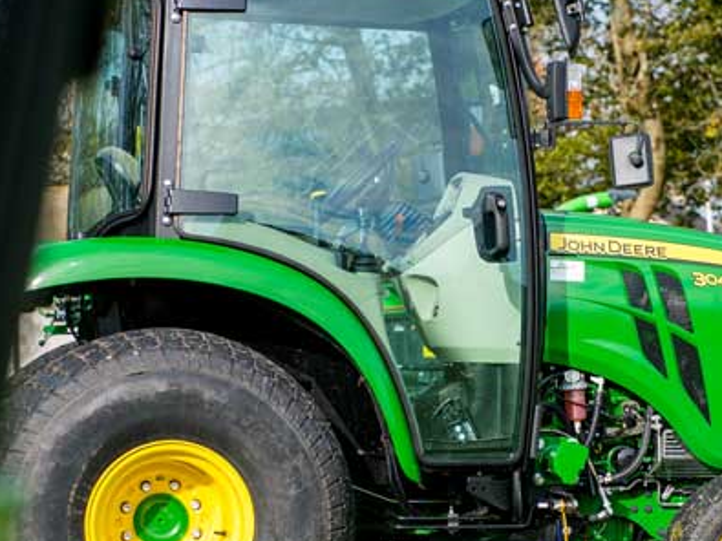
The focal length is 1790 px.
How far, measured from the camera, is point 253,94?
5.50m

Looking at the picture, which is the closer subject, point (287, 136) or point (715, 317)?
point (287, 136)

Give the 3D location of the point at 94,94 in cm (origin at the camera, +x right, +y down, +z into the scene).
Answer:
(-87, -57, 590)

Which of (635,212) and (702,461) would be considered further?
(635,212)

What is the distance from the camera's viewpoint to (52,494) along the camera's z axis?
5.02m

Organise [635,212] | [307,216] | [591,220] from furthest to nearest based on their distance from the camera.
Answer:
[635,212] > [591,220] > [307,216]

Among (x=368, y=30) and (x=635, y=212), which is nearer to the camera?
(x=368, y=30)

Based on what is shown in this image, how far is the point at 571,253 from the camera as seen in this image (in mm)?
6413

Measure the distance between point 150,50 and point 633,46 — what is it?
11.7 metres

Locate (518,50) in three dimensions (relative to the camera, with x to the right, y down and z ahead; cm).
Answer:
(51, -72, 584)

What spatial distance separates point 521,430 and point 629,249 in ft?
3.37

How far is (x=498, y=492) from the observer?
5838mm

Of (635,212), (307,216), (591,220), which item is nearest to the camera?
(307,216)

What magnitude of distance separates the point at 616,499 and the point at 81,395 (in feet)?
7.19

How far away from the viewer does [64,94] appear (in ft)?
2.95

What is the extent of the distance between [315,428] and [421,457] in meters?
0.57

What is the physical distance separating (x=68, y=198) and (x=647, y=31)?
11.9 metres

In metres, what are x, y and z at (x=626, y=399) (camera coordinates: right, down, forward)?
(0.97, 0.47, 6.50)

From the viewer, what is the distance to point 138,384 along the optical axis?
16.7 ft

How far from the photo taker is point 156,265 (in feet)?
17.2

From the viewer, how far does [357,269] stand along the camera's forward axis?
5533 millimetres

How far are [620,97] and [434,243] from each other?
36.3 ft

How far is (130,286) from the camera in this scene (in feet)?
18.2
